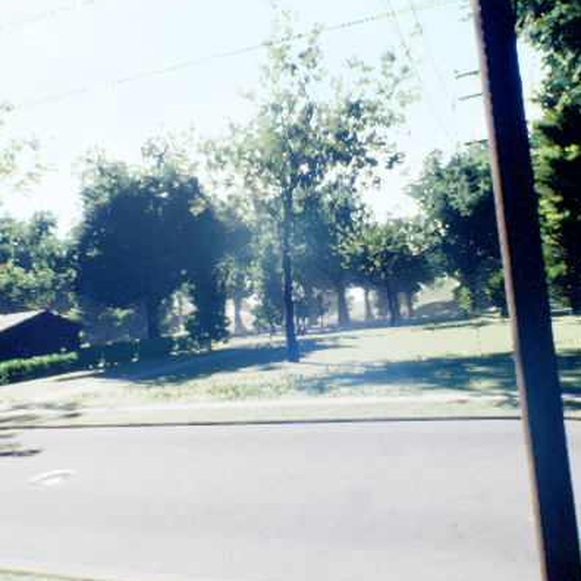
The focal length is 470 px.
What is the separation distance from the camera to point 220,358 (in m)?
45.1

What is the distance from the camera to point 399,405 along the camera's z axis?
49.9 ft

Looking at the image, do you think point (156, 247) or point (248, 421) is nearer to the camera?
point (248, 421)

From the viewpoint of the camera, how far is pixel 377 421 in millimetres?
13868

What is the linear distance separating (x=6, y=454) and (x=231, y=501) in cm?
975

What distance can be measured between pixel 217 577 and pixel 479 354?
24.4 metres

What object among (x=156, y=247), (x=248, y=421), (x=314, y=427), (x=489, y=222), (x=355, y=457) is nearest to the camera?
(x=355, y=457)

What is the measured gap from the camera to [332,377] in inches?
949

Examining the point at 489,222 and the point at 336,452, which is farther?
the point at 489,222

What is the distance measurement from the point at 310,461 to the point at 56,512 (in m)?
5.25

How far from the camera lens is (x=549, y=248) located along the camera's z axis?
45.1m

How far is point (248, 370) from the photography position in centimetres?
3191

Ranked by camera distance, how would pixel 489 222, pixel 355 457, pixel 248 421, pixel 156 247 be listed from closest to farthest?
pixel 355 457
pixel 248 421
pixel 156 247
pixel 489 222

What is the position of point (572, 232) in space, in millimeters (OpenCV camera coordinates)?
(26562, -5409, 43278)

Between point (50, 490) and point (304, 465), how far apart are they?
5.74m

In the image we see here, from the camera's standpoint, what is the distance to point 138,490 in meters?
10.1

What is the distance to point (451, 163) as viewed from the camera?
7063cm

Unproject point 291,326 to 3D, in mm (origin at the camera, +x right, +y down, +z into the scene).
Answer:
(92, 2645, 34192)

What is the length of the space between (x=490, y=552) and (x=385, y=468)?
12.2 ft

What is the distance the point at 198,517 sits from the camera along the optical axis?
27.4 feet

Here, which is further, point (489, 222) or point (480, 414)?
point (489, 222)

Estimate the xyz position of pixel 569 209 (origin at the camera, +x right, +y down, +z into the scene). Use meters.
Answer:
(26.79, -7.76, 44.12)

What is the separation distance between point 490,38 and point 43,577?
814 centimetres
